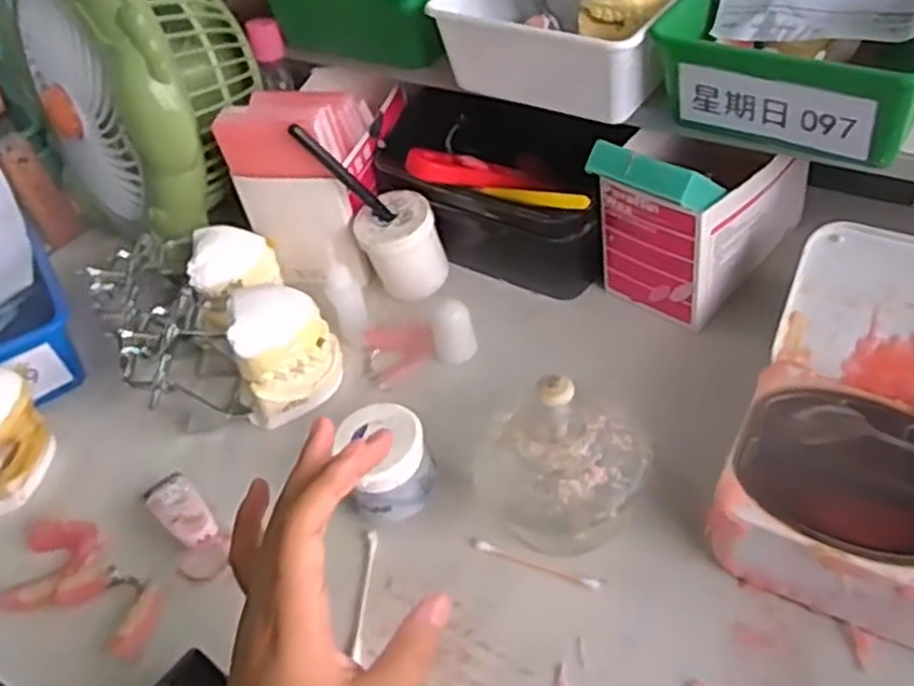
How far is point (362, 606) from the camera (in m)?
0.443
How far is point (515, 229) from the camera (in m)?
0.590
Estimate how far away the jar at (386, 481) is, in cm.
47.1
